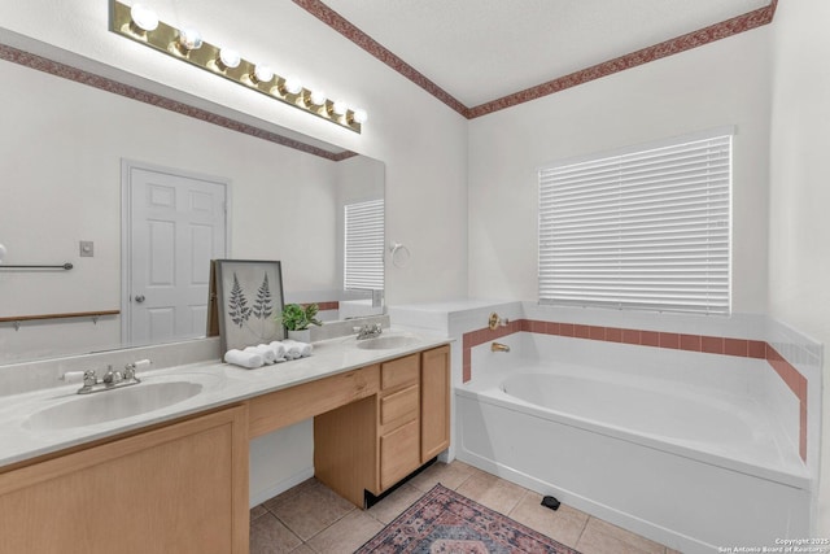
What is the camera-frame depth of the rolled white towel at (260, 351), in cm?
156.0
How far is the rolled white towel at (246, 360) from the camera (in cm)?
150.4
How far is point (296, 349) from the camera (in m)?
1.693
